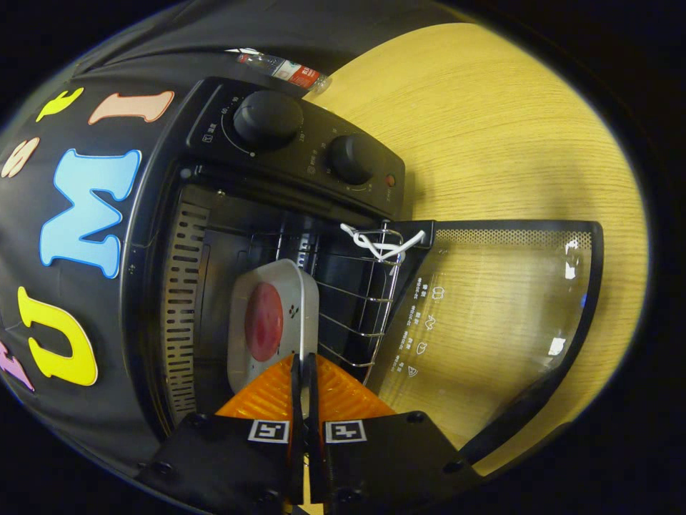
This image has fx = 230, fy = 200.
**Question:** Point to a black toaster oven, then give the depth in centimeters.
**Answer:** 154,214, 7.7 centimetres

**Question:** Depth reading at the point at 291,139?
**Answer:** 10.3 centimetres.

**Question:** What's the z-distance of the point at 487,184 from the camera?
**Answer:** 13.8 centimetres.

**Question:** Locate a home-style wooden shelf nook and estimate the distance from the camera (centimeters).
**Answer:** The camera can't see the home-style wooden shelf nook from here.

